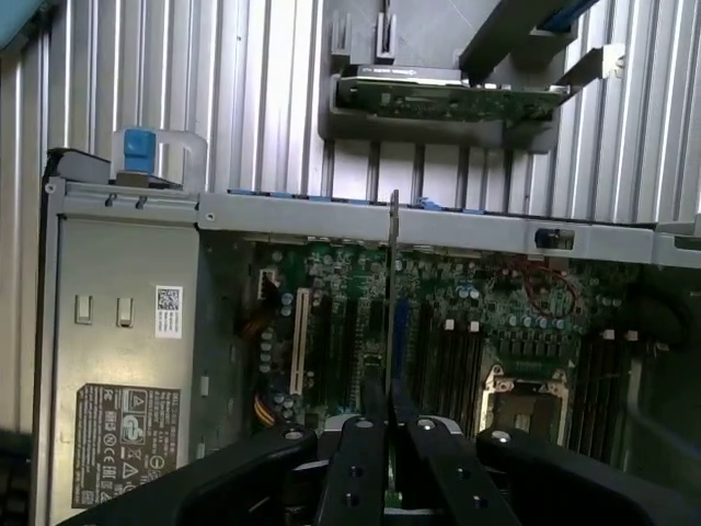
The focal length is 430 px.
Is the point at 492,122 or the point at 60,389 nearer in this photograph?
the point at 60,389

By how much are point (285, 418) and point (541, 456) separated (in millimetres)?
302

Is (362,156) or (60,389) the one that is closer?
(60,389)

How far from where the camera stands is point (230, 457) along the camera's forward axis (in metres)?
0.09

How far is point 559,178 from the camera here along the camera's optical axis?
38.3 centimetres

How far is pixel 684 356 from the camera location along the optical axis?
32.7cm

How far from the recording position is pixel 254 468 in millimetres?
89

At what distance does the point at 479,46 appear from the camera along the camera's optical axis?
12.67 inches

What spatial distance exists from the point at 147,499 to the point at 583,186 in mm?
410

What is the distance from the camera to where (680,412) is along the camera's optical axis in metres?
0.33

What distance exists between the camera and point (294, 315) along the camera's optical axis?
0.36 m

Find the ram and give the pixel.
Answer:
(391, 297)

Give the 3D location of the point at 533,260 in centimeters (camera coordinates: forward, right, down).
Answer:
(35.9, 15.4, -0.7)

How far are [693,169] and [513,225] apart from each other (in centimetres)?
30.0

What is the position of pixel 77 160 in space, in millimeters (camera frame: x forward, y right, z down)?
(213, -136, -54)

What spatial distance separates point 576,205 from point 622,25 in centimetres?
16.3

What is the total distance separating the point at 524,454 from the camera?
0.09 metres
